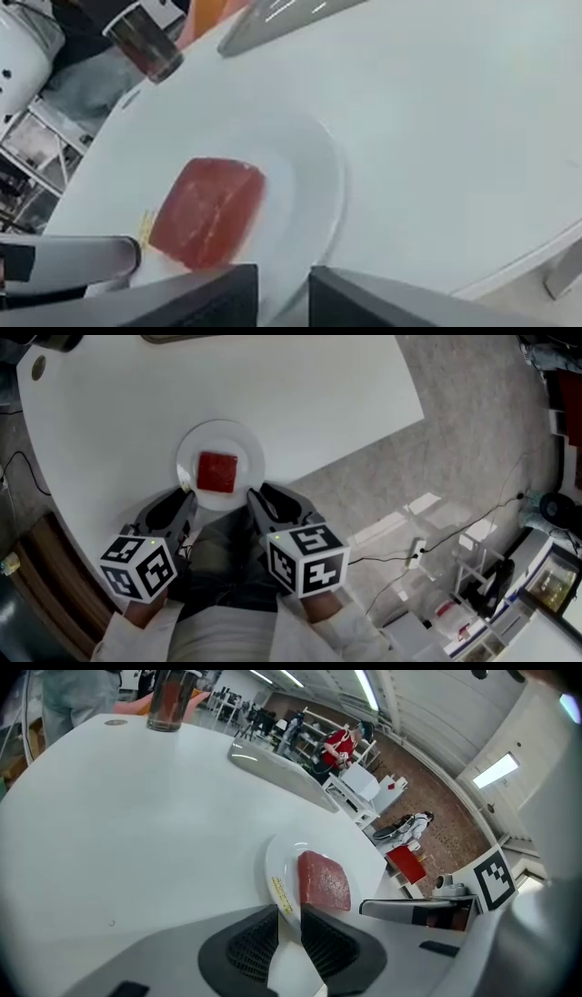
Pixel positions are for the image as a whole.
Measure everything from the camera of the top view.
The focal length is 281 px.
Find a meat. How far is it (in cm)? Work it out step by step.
Pixel: (205, 211)
Edges: (183, 264), (235, 160)
Size in pixels = sqrt((235 - 183)^2 + (264 - 160)^2) = 116 px
Physical size: about 6.2 cm
Distance from the camera = focal length * physical size / size in pixels = 281 * 6.2 / 116 = 15.0 cm
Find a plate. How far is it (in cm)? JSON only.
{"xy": [306, 177], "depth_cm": 15.3}
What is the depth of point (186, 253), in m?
0.134
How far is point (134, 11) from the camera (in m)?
0.441
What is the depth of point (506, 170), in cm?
10.2
